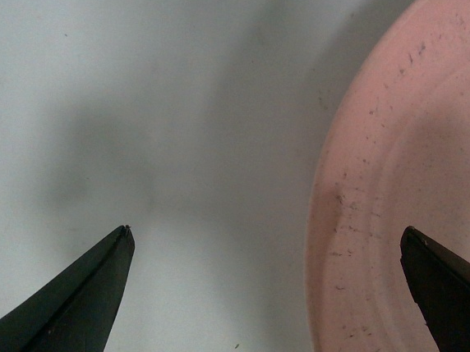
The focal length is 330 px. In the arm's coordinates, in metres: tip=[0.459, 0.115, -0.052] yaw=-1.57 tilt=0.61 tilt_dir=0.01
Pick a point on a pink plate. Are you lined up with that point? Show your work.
Pink plate: at (406, 161)
Going straight down, the gripper lands at: (253, 221)
Error right in the picture ≈ 0.054 m
Error up in the picture ≈ 0.023 m
Picture right, in the arm's axes = (cos(yaw), sin(yaw)) = (cos(-1.57), sin(-1.57)) = (0.001, -1.000)
Picture up, in the arm's axes = (-sin(yaw), cos(yaw)) = (1.000, 0.001)
Move = error right · picture right + error up · picture up = 0.054 · (0.001, -1.000) + 0.023 · (1.000, 0.001) = (0.023, -0.054) m
New position = tip + move = (0.459, 0.115) + (0.023, -0.054) = (0.482, 0.061) m
Length of the move = √(0.023² + (-0.054)²) = 0.059 m
Lined up (within 0.02 m)? 0.059 ≥ 0.02, so no
